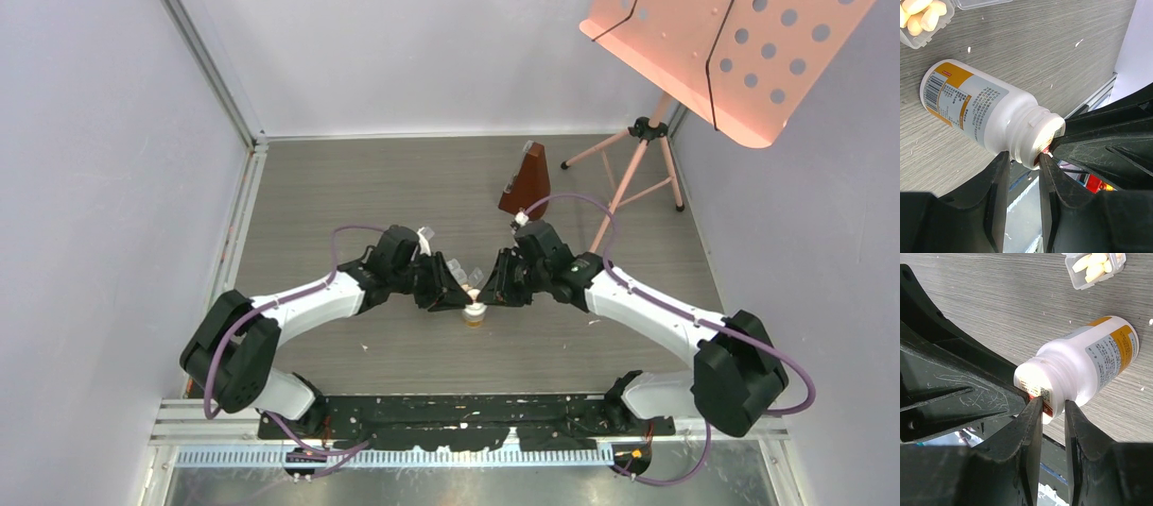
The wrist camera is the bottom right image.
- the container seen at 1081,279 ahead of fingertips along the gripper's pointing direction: 11.0 centimeters.
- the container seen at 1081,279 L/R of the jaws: Right.
